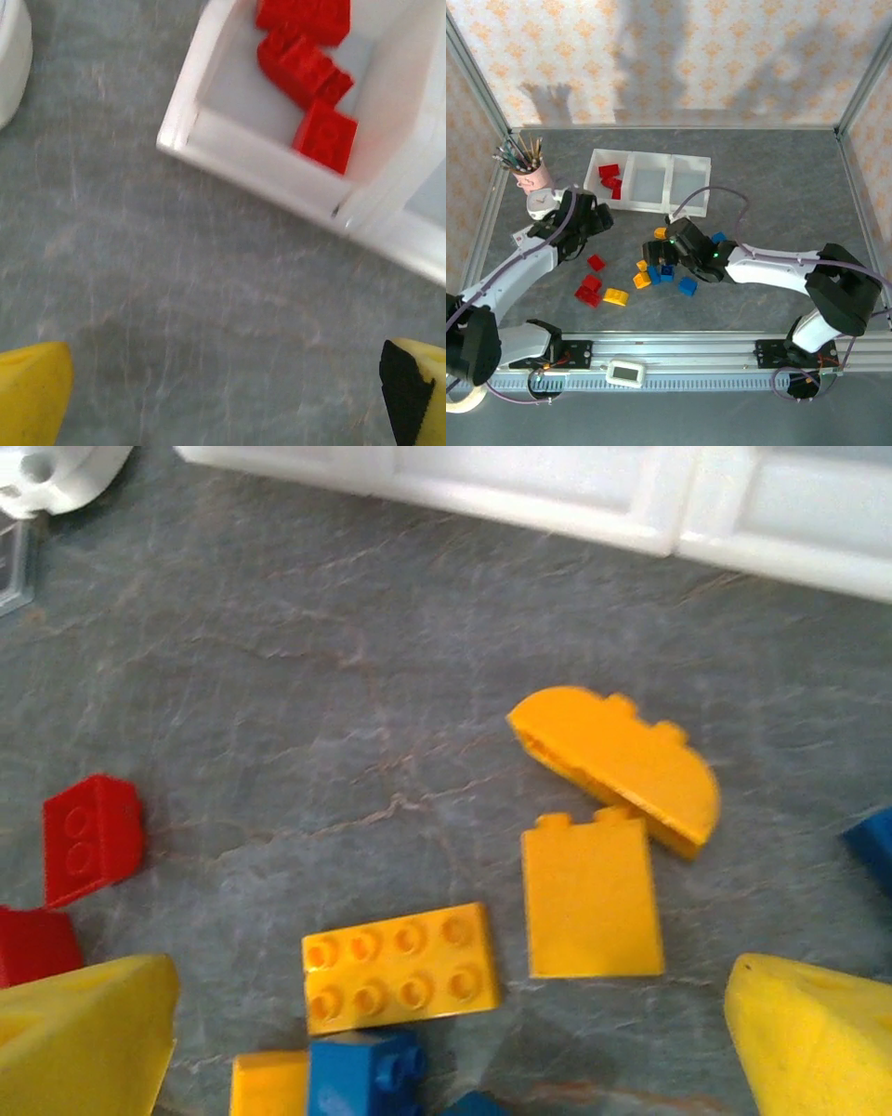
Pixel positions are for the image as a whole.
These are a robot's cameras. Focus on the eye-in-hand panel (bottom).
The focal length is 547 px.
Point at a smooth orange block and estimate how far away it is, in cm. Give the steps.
Location: (593, 900)
Edges: (586, 822), (597, 977)
Apparent size = √((597 - 586)² + (977 - 822)²) = 155 px
True size ≈ 3.8 cm
Distance = focal length × true size / apparent size = 547 × 3.8 / 155 = 13.4 cm
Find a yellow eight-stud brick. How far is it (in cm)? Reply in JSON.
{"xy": [400, 963], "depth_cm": 17.2}
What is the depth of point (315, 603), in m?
0.24
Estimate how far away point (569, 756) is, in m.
0.15
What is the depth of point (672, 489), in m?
0.15
